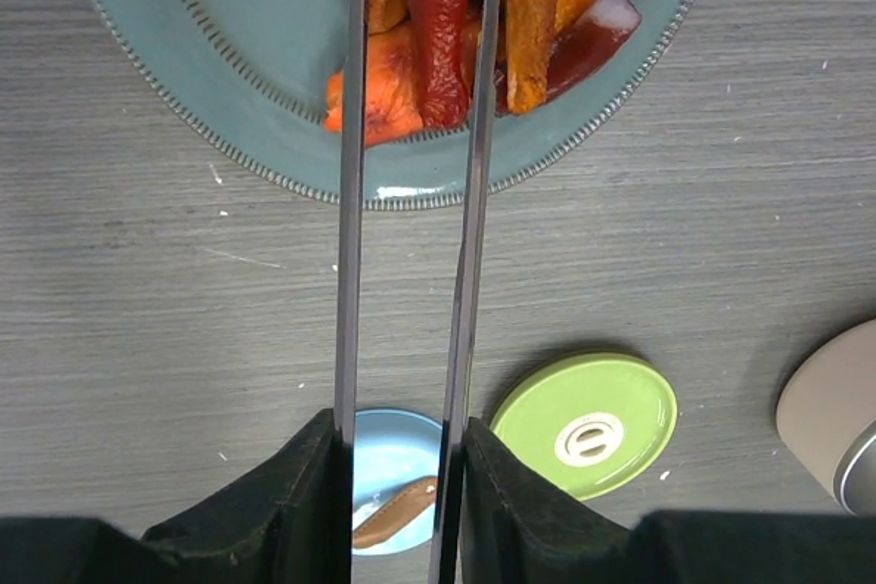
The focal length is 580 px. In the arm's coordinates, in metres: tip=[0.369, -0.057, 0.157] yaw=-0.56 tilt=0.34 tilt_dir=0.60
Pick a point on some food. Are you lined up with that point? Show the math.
Food: at (398, 99)
Going straight down, the gripper lands at: (357, 229)
Error right in the picture ≈ 0.015 m
Error up in the picture ≈ 0.061 m
Picture right, in the arm's axes = (cos(yaw), sin(yaw)) = (cos(-0.56), sin(-0.56)) = (0.847, -0.531)
Picture up, in the arm's axes = (-sin(yaw), cos(yaw)) = (0.531, 0.847)
Move = error right × picture right + error up × picture up = 0.015 × (0.847, -0.531) + 0.061 × (0.531, 0.847) = (0.045, 0.044) m
Target = tip + move = (0.369, -0.057) + (0.045, 0.044) = (0.414, -0.013) m
Distance to move = √(0.045² + 0.044²) = 0.063 m
Lined up (within 0.02 m)? 0.063 ≥ 0.02, so no
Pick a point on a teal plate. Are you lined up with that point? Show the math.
Teal plate: at (242, 67)
Going straight down, the gripper lands at: (357, 229)
Error right in the picture ≈ -0.040 m
Error up in the picture ≈ 0.070 m
Picture right, in the arm's axes = (cos(yaw), sin(yaw)) = (cos(-0.56), sin(-0.56)) = (0.847, -0.531)
Picture up, in the arm's axes = (-sin(yaw), cos(yaw)) = (0.531, 0.847)
Move = error right × picture right + error up × picture up = -0.040 × (0.847, -0.531) + 0.070 × (0.531, 0.847) = (0.003, 0.081) m
Target = tip + move = (0.369, -0.057) + (0.003, 0.081) = (0.372, 0.024) m
Distance to move = √(0.003² + 0.081²) = 0.081 m
Lined up (within 0.02 m)? 0.081 ≥ 0.02, so no
